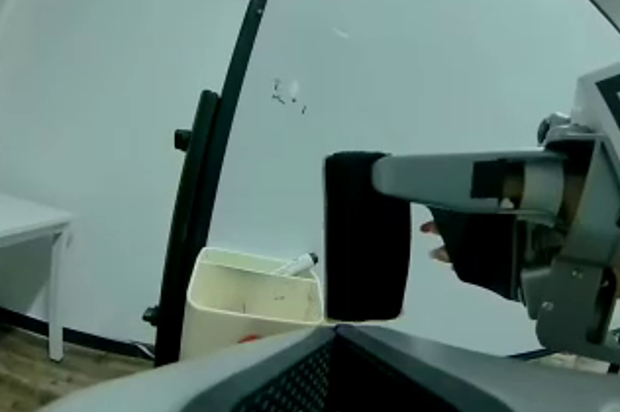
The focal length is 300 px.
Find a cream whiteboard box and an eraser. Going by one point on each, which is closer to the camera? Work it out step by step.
Cream whiteboard box: pixel (248, 301), depth ≈ 27.7 cm
Eraser: pixel (365, 234), depth ≈ 18.2 cm
Comparison: 18.2 < 27.7
Closer: eraser
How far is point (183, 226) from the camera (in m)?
0.295
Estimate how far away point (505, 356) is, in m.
0.449
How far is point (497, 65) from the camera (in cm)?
42.7
